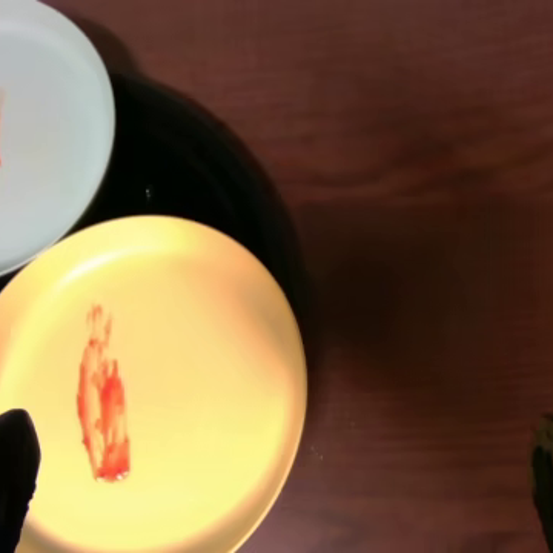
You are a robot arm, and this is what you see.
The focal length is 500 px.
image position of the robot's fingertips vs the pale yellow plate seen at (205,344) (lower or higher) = Lower.
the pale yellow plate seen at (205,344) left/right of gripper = Left.
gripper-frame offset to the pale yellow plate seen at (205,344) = 39 mm left, 72 mm down, 152 mm forward.
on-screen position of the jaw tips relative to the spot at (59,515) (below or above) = Above.
